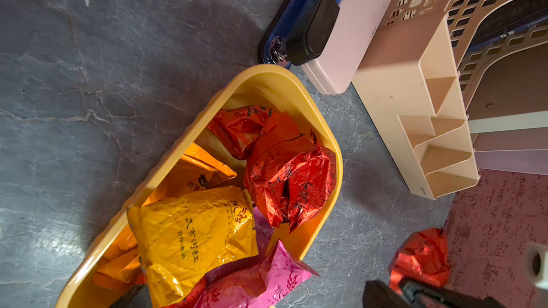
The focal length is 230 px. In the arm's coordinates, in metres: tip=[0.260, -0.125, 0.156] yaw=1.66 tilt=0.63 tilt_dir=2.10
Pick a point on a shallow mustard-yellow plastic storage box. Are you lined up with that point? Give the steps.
Shallow mustard-yellow plastic storage box: pixel (267, 86)
Spot straight below the gripper: (202, 227)
Offset right in the image ≈ 0.076 m
Offset up in the image ≈ 0.092 m
Image right, in the arm's axes = (cos(yaw), sin(yaw)) = (cos(1.66), sin(1.66)) = (-0.089, 0.996)
Image up, in the arm's axes = (-sin(yaw), cos(yaw)) = (-0.996, -0.089)
Move = offset right × image right + offset up × image up = 0.076 × (-0.089, 0.996) + 0.092 × (-0.996, -0.089) = (-0.098, 0.068) m
New position = tip + move = (0.260, -0.125) + (-0.098, 0.068) = (0.162, -0.057) m
Length of the move = √((-0.098)² + 0.068²) = 0.119 m
Lined up (within 0.02 m)? 0.119 ≥ 0.02, so no
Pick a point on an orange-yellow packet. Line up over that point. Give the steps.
Orange-yellow packet: pixel (194, 232)
Spot straight below the gripper: (202, 227)
Offset right in the image ≈ -0.006 m
Offset up in the image ≈ 0.000 m
Image right, in the arm's axes = (cos(yaw), sin(yaw)) = (cos(1.66), sin(1.66)) = (-0.089, 0.996)
Image up, in the arm's axes = (-sin(yaw), cos(yaw)) = (-0.996, -0.089)
Move = offset right × image right + offset up × image up = -0.006 × (-0.089, 0.996) + 0.000 × (-0.996, -0.089) = (0.001, -0.006) m
New position = tip + move = (0.260, -0.125) + (0.001, -0.006) = (0.261, -0.131) m
Length of the move = √(0.001² + (-0.006)²) = 0.006 m
Lined up before moving (within 0.02 m)? 0.006 < 0.02, so yes
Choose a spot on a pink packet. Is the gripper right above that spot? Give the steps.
Pink packet: pixel (234, 301)
Spot straight below the gripper: (202, 227)
Offset right in the image ≈ 0.021 m
Offset up in the image ≈ -0.063 m
Image right, in the arm's axes = (cos(yaw), sin(yaw)) = (cos(1.66), sin(1.66)) = (-0.089, 0.996)
Image up, in the arm's axes = (-sin(yaw), cos(yaw)) = (-0.996, -0.089)
Move = offset right × image right + offset up × image up = 0.021 × (-0.089, 0.996) + (-0.063) × (-0.996, -0.089) = (0.061, 0.027) m
New position = tip + move = (0.260, -0.125) + (0.061, 0.027) = (0.321, -0.098) m
Length of the move = √(0.061² + 0.027²) = 0.067 m
Lined up (within 0.02 m)? 0.067 ≥ 0.02, so no
